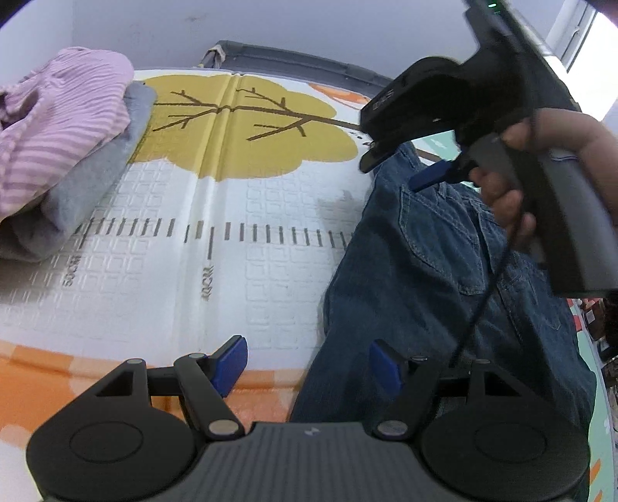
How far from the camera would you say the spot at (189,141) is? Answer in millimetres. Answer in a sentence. The spot at (189,141) has a depth from the camera of 290 mm.
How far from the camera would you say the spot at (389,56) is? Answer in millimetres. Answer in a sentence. The spot at (389,56) has a depth from the camera of 1235 mm.
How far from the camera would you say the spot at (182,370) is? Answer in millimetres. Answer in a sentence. The spot at (182,370) has a depth from the camera of 87 mm.
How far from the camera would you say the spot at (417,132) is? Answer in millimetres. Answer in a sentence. The spot at (417,132) has a depth from the camera of 199 mm.
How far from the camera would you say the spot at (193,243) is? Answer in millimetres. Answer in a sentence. The spot at (193,243) has a depth from the camera of 209 mm.
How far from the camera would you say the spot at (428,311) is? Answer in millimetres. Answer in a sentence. The spot at (428,311) has a depth from the camera of 217 mm.
